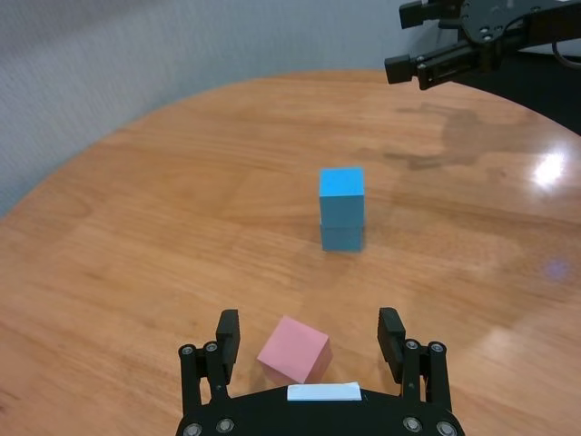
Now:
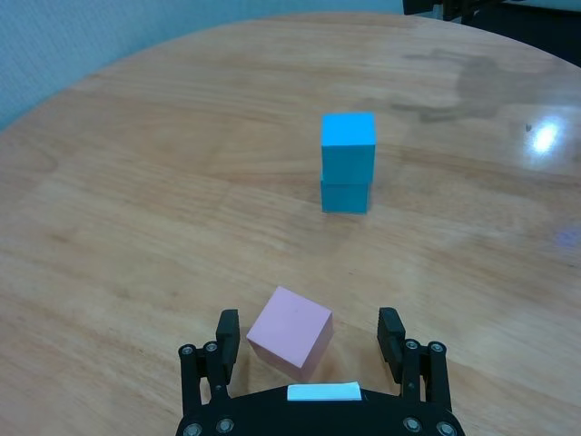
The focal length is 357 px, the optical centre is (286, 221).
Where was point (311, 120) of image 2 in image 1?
[313, 168]
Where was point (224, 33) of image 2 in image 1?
[236, 90]
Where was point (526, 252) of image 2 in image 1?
[500, 284]
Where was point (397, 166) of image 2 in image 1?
[388, 209]
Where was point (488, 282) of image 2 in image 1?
[467, 310]
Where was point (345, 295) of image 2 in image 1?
[342, 324]
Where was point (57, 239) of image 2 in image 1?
[92, 276]
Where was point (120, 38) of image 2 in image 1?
[145, 97]
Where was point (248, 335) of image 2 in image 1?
[258, 357]
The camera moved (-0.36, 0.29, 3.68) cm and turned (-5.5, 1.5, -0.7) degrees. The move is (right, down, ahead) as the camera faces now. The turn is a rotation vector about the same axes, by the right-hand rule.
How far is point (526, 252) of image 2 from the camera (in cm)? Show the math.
In image 1: (500, 284)
Lens distortion: small
With the camera's turn undone = (500, 284) rotated by (5.5, -1.5, 0.7) degrees = (484, 251)
Parallax in x = 484 − 526 = -42 px
Pixels from centre = 484 − 286 = 198 px
Depth = (focal length × move right − pixels from centre × move ahead) / parallax = (357 × (-0.36) − 198 × 3.68) / (-42) = (-128.52 − 728.64) / (-42) = -857.16 / (-42) = 20.4 cm
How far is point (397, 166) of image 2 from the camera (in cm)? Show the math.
In image 1: (388, 209)
Lens distortion: small
With the camera's turn undone = (388, 209) rotated by (5.5, -1.5, 0.7) degrees = (379, 176)
Parallax in x = 379 − 397 = -18 px
Pixels from centre = 379 − 286 = 93 px
Depth = (focal length × move right − pixels from centre × move ahead) / parallax = (357 × (-0.36) − 93 × 3.68) / (-18) = (-128.52 − 342.24) / (-18) = -470.76 / (-18) = 26.2 cm
